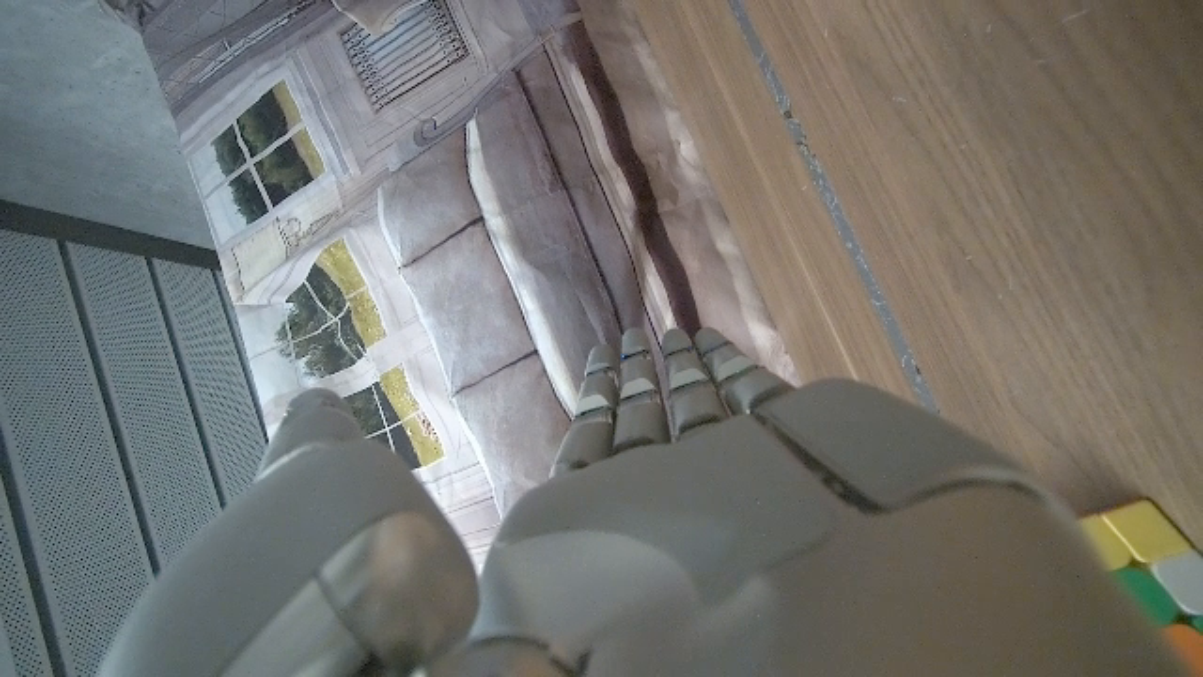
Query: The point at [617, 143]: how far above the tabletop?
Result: 98 mm
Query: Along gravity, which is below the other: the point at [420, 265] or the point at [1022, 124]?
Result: the point at [1022, 124]
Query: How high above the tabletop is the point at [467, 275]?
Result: 359 mm
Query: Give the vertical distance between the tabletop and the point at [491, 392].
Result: 386 mm
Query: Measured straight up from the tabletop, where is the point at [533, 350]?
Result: 309 mm
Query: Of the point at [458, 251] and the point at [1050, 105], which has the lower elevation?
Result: the point at [1050, 105]
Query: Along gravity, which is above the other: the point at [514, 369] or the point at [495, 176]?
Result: the point at [514, 369]
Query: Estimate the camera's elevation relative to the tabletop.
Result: 163 mm
